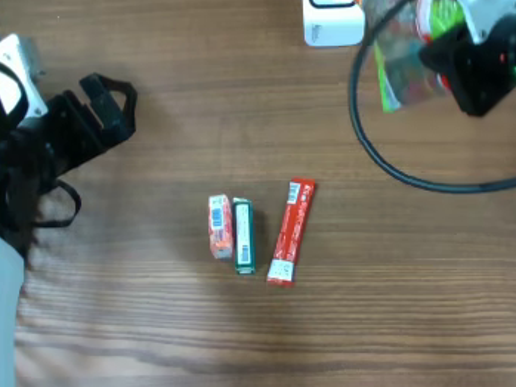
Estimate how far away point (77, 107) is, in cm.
62.5
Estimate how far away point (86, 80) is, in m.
0.638
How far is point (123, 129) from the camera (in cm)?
64.6
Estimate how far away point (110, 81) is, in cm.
66.5
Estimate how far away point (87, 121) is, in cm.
63.0
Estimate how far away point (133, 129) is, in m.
0.654
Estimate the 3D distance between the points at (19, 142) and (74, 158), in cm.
7.1
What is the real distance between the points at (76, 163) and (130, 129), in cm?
6.2
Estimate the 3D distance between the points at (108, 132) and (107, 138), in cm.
0.7
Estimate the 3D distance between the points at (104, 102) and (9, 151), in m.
0.105
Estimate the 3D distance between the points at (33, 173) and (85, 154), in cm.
7.1
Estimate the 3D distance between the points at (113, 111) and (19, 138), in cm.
8.9
